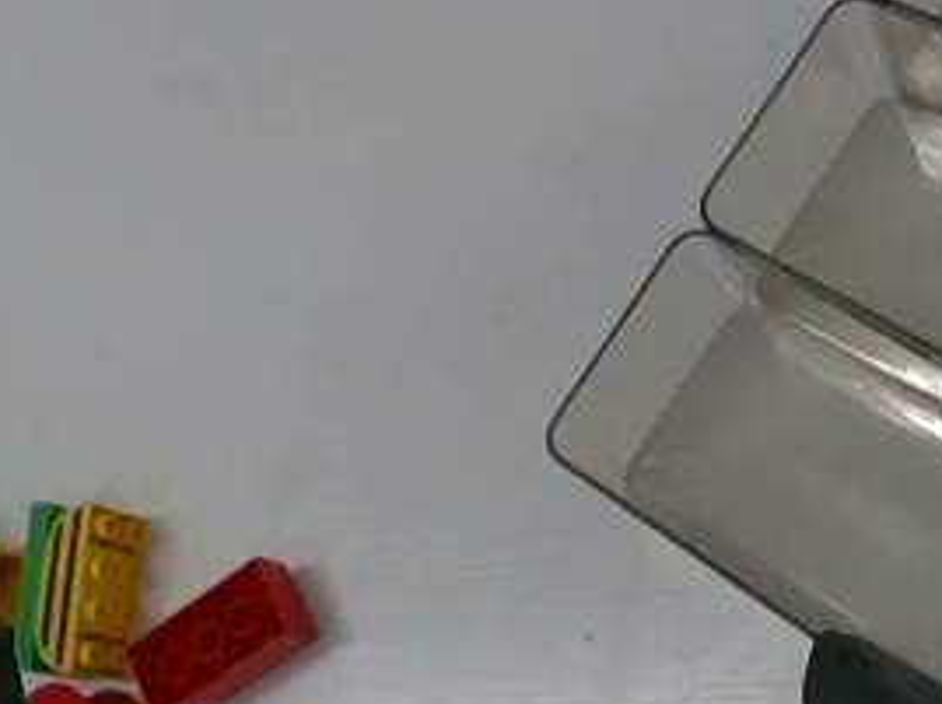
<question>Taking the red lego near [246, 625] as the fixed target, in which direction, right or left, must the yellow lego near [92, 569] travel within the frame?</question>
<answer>right</answer>
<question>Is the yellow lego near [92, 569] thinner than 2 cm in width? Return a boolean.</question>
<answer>False</answer>
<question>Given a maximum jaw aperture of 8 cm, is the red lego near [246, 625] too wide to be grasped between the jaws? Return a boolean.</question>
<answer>False</answer>
